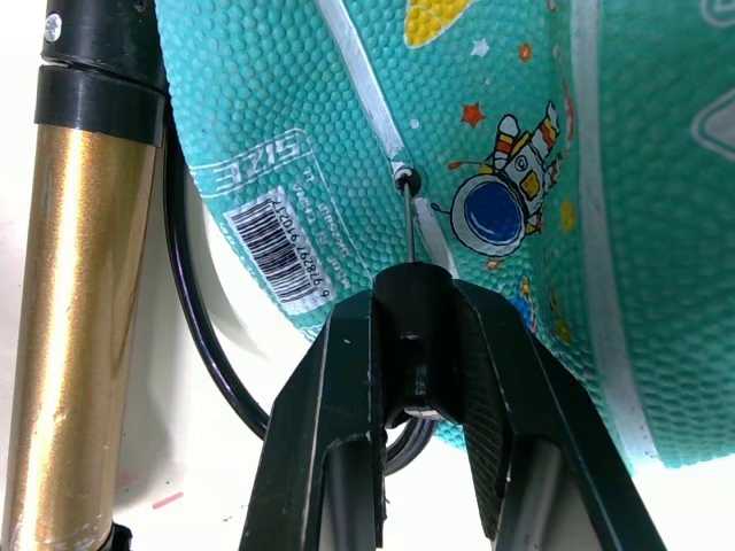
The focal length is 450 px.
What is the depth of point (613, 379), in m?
0.08
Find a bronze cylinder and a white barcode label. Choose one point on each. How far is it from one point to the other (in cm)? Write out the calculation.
Bronze cylinder: pixel (93, 178), depth: about 11.8 cm
White barcode label: pixel (269, 230), depth: about 11.0 cm
Gap across the image: about 5.0 cm
Depth gap = 11.8 - 11.0 = 0.8 cm
Distance = sqrt(gap across the image^2 + depth gap^2) = sqrt(5.0^2 + 0.8^2) = 5.1 cm
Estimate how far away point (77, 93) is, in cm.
11.2
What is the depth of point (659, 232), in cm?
6.9
